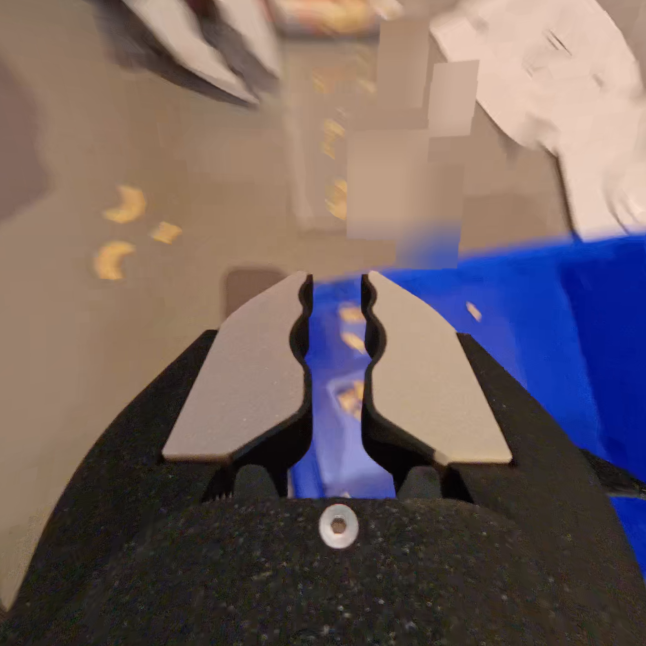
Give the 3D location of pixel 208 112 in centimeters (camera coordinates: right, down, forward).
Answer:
(-9.8, -18.5, 27.7)

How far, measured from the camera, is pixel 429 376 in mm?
81

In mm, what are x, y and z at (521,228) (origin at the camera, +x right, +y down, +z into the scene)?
(195, -94, 304)

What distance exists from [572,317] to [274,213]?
0.296m

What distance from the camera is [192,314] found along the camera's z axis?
271mm

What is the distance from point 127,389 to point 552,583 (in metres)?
0.283

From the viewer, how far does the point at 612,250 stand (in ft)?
0.813

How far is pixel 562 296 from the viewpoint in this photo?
0.304 metres

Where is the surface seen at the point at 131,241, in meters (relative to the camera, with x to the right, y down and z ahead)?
(-0.152, -0.068, 0.268)

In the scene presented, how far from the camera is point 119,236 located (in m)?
0.267

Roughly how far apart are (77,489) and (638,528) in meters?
0.327

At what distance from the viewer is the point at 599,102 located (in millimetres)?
300

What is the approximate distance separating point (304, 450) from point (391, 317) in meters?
0.045

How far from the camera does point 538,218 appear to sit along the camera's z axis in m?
0.306

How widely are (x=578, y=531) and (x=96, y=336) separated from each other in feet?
0.986

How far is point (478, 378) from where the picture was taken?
80 millimetres

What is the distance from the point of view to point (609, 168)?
0.312 metres

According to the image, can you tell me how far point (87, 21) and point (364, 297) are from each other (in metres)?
0.360
